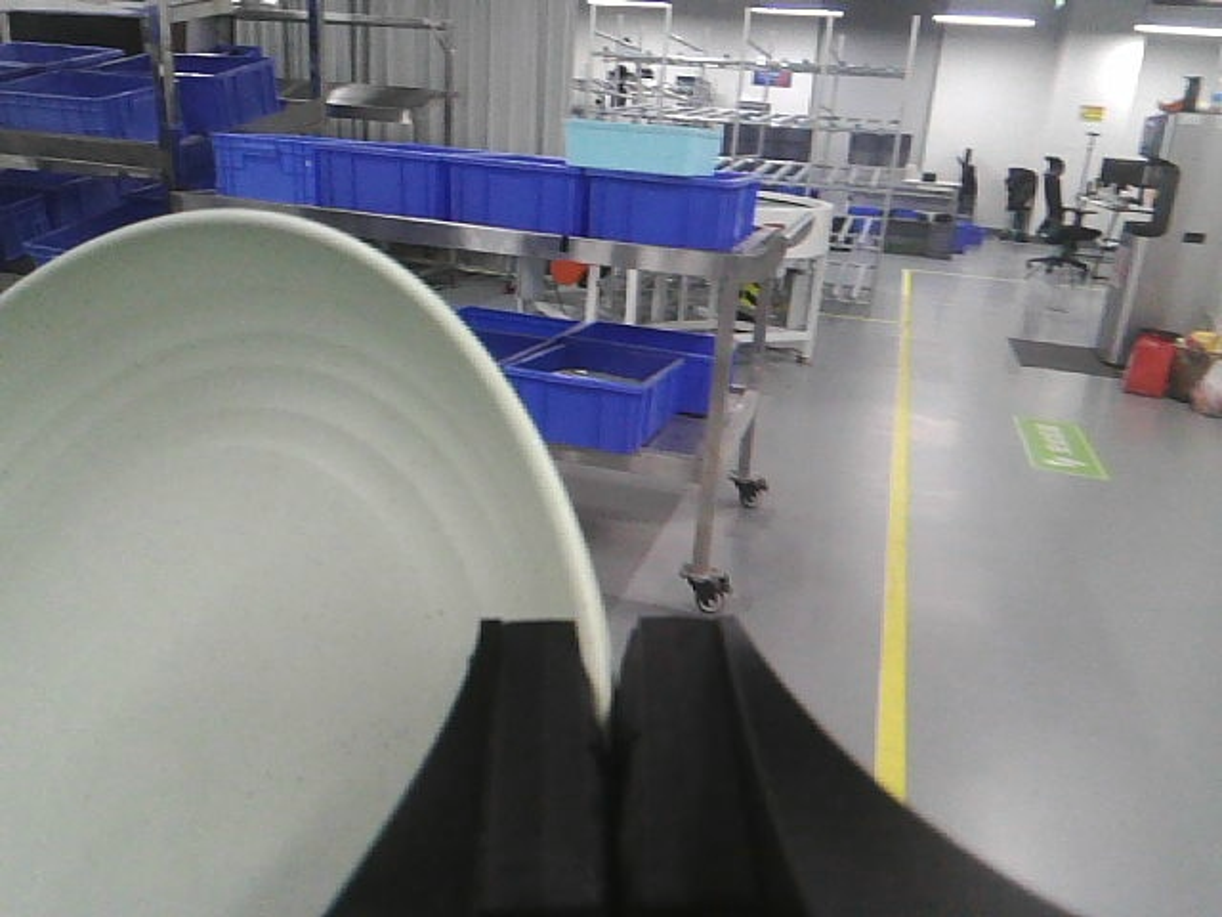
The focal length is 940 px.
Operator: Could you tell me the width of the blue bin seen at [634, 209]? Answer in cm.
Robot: Looks like 12.4 centimetres.
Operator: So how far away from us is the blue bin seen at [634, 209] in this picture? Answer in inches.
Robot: Estimated at 72.1 inches.
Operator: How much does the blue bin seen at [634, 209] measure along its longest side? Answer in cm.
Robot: Approximately 31.9 centimetres.
